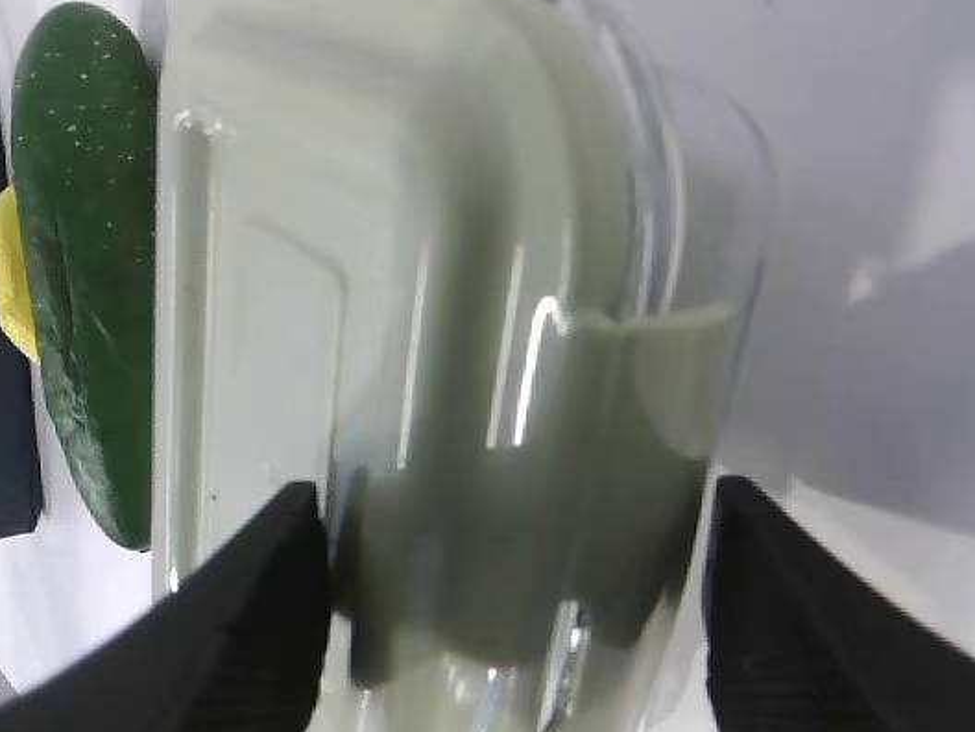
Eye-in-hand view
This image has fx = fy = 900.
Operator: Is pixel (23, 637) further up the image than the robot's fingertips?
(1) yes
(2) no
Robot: 2
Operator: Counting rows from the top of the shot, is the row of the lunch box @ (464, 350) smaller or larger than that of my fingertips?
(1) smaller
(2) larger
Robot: 1
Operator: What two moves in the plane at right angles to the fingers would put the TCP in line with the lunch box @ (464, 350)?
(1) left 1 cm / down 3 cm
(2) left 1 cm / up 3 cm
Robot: 2
